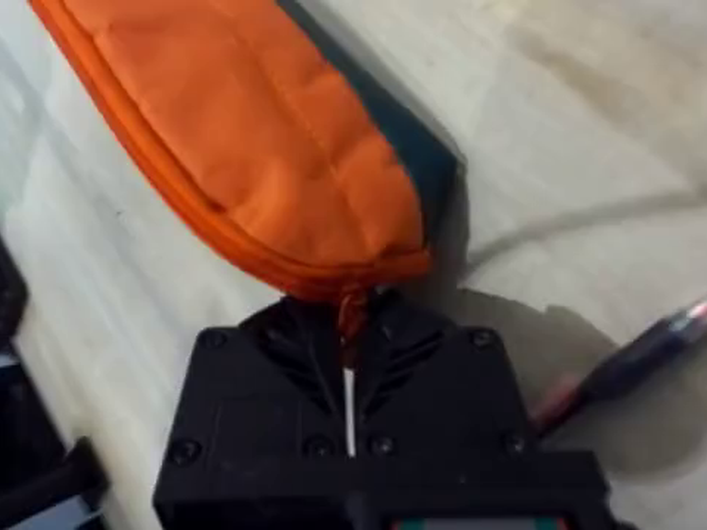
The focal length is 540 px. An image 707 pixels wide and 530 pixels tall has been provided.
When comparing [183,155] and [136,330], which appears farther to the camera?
[136,330]

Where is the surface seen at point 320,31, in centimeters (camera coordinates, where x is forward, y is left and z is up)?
(23.0, 1.4, 10.1)

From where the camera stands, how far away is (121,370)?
0.38 meters

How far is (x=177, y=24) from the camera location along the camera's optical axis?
0.18 m

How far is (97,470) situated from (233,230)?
1.103 ft

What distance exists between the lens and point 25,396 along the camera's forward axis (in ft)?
4.88

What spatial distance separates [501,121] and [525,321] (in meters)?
0.07

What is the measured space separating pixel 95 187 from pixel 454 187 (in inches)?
10.67

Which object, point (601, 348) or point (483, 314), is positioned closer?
point (601, 348)

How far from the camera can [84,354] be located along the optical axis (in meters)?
0.41

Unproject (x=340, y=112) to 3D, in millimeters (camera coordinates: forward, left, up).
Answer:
(198, 5, 56)

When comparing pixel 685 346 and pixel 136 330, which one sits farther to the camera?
pixel 136 330

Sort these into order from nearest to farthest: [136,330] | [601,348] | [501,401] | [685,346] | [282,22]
[501,401] < [685,346] < [601,348] < [282,22] < [136,330]

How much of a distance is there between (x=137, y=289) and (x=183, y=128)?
0.693ft

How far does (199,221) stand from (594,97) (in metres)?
0.14

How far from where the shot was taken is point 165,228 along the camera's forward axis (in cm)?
32.6

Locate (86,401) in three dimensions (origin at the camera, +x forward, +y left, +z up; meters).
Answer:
(0.419, 0.209, -0.107)

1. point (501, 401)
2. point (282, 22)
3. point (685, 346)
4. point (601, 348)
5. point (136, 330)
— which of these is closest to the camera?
point (501, 401)

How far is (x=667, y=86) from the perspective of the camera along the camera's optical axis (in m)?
0.16

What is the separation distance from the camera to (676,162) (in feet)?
0.54

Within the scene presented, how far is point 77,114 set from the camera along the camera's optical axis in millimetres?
371

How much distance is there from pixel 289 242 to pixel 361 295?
3.1cm

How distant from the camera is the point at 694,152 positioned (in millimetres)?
162
